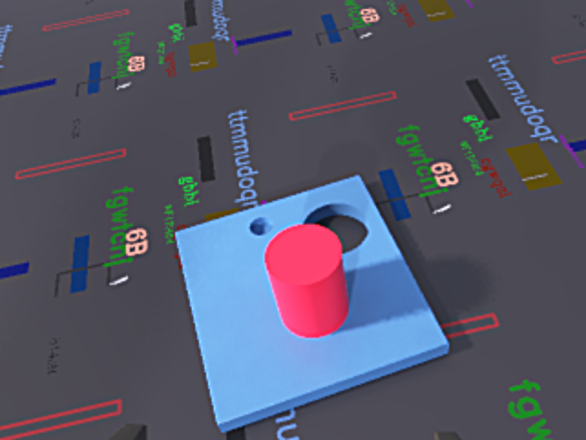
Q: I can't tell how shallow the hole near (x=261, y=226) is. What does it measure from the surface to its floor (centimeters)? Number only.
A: 0.5
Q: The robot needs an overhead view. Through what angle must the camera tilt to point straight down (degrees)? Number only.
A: 42
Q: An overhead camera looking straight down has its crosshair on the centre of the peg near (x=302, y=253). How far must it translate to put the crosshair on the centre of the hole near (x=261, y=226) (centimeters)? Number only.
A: 5.6
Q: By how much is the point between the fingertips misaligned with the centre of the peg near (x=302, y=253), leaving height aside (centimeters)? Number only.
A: 9.7
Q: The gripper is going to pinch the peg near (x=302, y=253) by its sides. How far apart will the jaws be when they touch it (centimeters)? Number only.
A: 3.0
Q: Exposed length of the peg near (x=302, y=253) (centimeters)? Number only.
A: 3.8
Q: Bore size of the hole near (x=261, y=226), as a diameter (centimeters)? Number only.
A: 1.2
